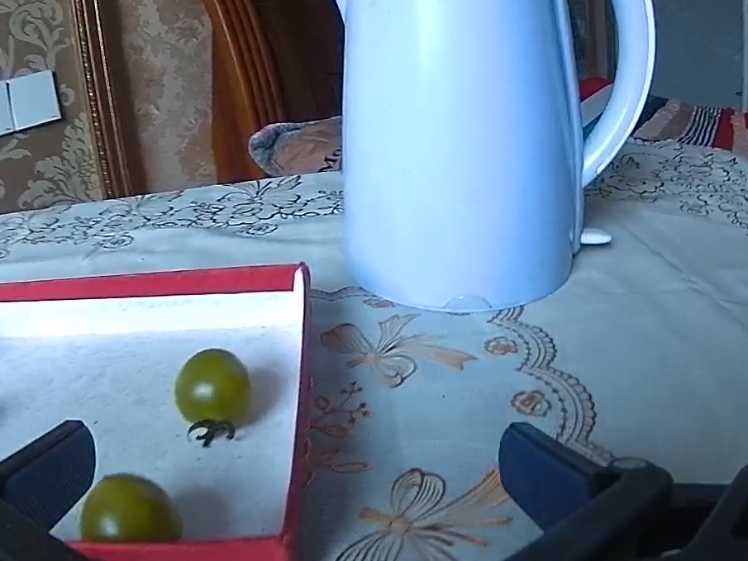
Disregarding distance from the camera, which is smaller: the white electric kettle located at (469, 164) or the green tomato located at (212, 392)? the green tomato
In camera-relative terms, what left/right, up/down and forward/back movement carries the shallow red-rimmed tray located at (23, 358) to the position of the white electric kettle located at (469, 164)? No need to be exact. 25 centimeters right, then 11 centimeters up, then 1 centimeter back
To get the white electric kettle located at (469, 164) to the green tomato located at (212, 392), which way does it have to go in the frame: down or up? down
